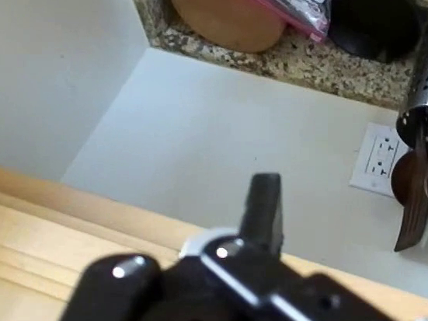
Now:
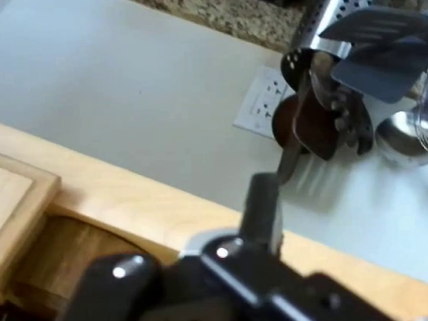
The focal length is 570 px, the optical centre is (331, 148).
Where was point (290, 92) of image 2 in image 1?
[405, 148]
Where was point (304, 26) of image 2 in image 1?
[418, 84]
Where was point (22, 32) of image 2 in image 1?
[140, 109]
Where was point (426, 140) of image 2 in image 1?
out of view
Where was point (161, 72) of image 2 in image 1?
[274, 138]
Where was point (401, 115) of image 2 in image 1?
out of view
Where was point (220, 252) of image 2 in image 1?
on the gripper
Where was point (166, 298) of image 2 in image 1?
on the gripper
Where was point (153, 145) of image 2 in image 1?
hidden
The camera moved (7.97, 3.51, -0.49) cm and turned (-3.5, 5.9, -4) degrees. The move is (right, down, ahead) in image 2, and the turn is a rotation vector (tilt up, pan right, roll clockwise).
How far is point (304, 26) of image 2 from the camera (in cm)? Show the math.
Match in image 1: (418, 84)
Lens distortion: small
Corrected for the turn = (418, 84) rotated by (3.5, -5.9, 4) degrees = (365, 54)
Parallax in x = 365 - 304 = 61 px
Pixels from centre = 365 - 331 = 34 px
Depth = (focal length · move right - pixels from centre · move ahead) / parallax = (570 · 7.97 - 34 · (-0.49)) / 61 = (4542.9 - (-16.66)) / 61 = 4559.56 / 61 = 74.7 cm
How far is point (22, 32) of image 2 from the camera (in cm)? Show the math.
Match in image 1: (140, 109)
Lens distortion: small
Corrected for the turn = (140, 109) rotated by (3.5, -5.9, 4) degrees = (75, 55)
Parallax in x = 75 - 22 = 53 px
Pixels from centre = 75 - 331 = -256 px
Depth = (focal length · move right - pixels from centre · move ahead) / parallax = (570 · 7.97 - (-256) · (-0.49)) / 53 = (4542.9 - 125.44) / 53 = 4417.46 / 53 = 83.3 cm
